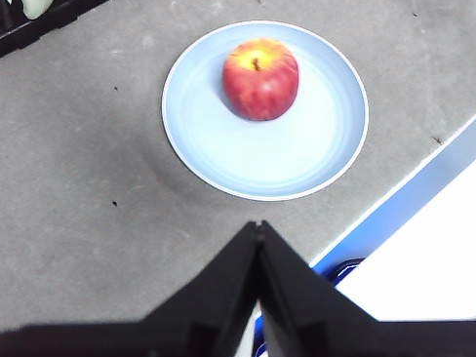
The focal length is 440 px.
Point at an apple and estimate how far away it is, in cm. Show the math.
Position in the image: (261, 77)
Endpoints: (260, 38), (260, 120)
Size in the image = 120 − 38 = 82 px
Real size ≈ 8.2 cm
Depth = focal length × real size ÷ size in the image = 440 × 8.2 ÷ 82 = 44.0 cm
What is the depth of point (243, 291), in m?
0.096
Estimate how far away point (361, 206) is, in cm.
41.3
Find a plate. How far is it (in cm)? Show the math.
Position in the image: (317, 140)
Endpoints: (161, 111), (368, 111)
Size in the image = 368 − 161 = 207 px
Real size ≈ 19.8 cm
Depth = focal length × real size ÷ size in the image = 440 × 19.8 ÷ 207 = 42.1 cm
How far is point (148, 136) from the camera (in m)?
0.429
